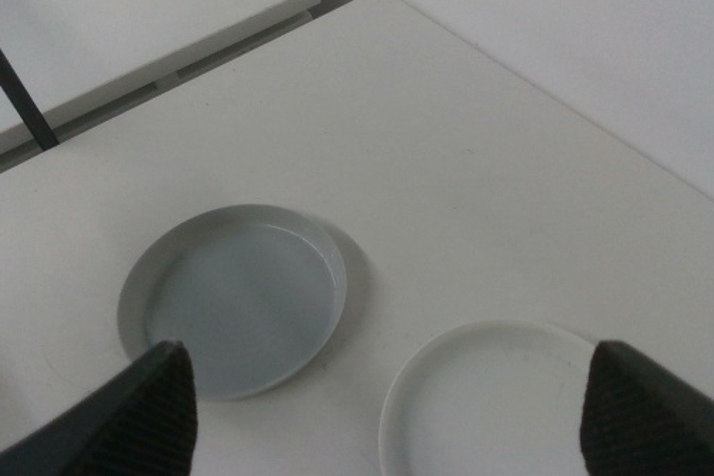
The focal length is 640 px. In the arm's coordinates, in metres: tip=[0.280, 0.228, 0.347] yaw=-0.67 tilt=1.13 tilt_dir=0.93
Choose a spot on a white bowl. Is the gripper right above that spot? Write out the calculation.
White bowl: pixel (498, 405)
Spot straight below the gripper: below the image
Error right in the image ≈ 0.075 m
Error up in the image ≈ 0.169 m
Image right, in the arm's axes = (cos(yaw), sin(yaw)) = (cos(-0.67), sin(-0.67)) = (0.784, -0.621)
Image up, in the arm's axes = (-sin(yaw), cos(yaw)) = (0.621, 0.784)
Move = error right × image right + error up × image up = 0.075 × (0.784, -0.621) + 0.169 × (0.621, 0.784) = (0.164, 0.086) m
New position = tip + move = (0.280, 0.228) + (0.164, 0.086) = (0.444, 0.314) m
Length of the move = √(0.164² + 0.086²) = 0.185 m
Lined up (within 0.02 m)? 0.185 ≥ 0.02, so no
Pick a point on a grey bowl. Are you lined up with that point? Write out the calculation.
Grey bowl: pixel (235, 299)
Spot straight below the gripper: below the image
Error right in the image ≈ -0.124 m
Error up in the image ≈ 0.266 m
Image right, in the arm's axes = (cos(yaw), sin(yaw)) = (cos(-0.67), sin(-0.67)) = (0.784, -0.621)
Image up, in the arm's axes = (-sin(yaw), cos(yaw)) = (0.621, 0.784)
Move = error right × image right + error up × image up = -0.124 × (0.784, -0.621) + 0.266 × (0.621, 0.784) = (0.068, 0.286) m
New position = tip + move = (0.280, 0.228) + (0.068, 0.286) = (0.348, 0.514) m
Length of the move = √(0.068² + 0.286²) = 0.294 m
Lined up (within 0.02 m)? 0.294 ≥ 0.02, so no
